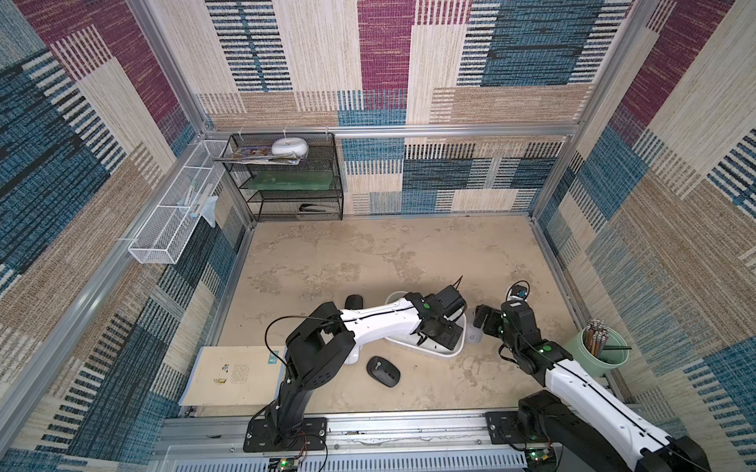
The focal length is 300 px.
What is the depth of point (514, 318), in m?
0.66
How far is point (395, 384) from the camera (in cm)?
82.3
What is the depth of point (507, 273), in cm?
105.2
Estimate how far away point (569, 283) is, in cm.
106.5
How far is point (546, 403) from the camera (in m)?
0.66
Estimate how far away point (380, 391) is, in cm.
81.4
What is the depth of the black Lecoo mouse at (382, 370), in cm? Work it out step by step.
Actual size ≈ 10.2 cm
Opposite edges: (366, 362), (399, 379)
Size in pixels = √((399 - 366)² + (379 - 362)²) = 37 px
Depth = focal length · actual size / size in pixels = 300 · 10.2 / 37 = 82.7 cm
